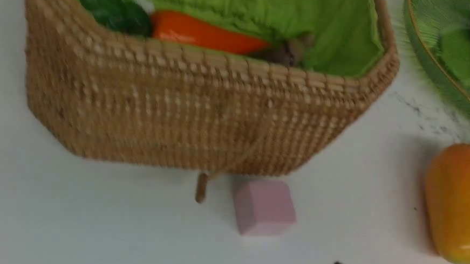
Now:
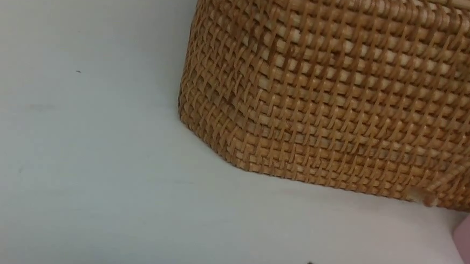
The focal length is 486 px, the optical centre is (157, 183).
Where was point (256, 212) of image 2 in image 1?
[87, 196]
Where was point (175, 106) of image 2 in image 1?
[24, 94]
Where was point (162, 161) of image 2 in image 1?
[14, 156]
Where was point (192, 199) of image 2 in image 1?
[37, 190]
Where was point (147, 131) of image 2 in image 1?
[1, 125]
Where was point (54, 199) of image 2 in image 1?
out of view
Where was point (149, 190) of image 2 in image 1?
[2, 186]
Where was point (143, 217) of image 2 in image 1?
out of view
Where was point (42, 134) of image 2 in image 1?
out of view
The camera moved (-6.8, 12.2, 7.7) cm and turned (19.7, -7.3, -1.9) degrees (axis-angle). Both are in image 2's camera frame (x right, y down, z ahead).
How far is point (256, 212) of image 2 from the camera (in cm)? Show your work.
In image 1: (87, 196)
Lens distortion: small
With the camera's turn undone = (87, 196) rotated by (-19.7, 7.3, 1.9) degrees = (144, 369)
Disparity in y = 369 - 212 = 157 px
Pixels from centre = 369 - 183 = 186 px
Depth = (focal length * move down - pixels from centre * move ahead) / disparity = (486 * 12.2 - 186 * 7.7) / 157 = (5929.2 - 1432.2) / 157 = 4497 / 157 = 28.6 cm
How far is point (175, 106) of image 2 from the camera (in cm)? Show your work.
In image 1: (24, 94)
Lens distortion: small
With the camera's turn undone = (24, 94) rotated by (-19.7, 7.3, 1.9) degrees = (90, 260)
Disparity in y = 260 - 106 = 154 px
Pixels from centre = 260 - 183 = 77 px
Depth = (focal length * move down - pixels from centre * move ahead) / disparity = (486 * 12.2 - 77 * 7.7) / 154 = (5929.2 - 592.9) / 154 = 5336.3 / 154 = 34.7 cm
